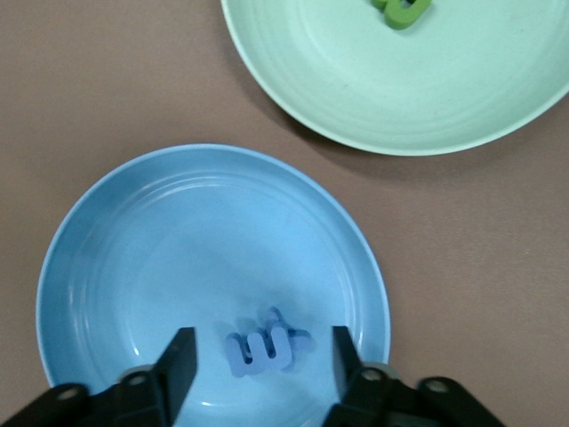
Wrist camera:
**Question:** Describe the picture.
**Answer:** Black gripper fingers reach over a blue plate holding a small blue letter-like piece, with a light green plate holding a green piece partly visible at the top right.

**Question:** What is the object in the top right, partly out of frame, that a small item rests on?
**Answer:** A light green plate

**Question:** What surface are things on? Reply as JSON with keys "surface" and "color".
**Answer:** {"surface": "plain flat surface, like a tabletop", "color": "brown"}

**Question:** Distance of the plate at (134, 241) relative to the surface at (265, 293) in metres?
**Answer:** 0.087

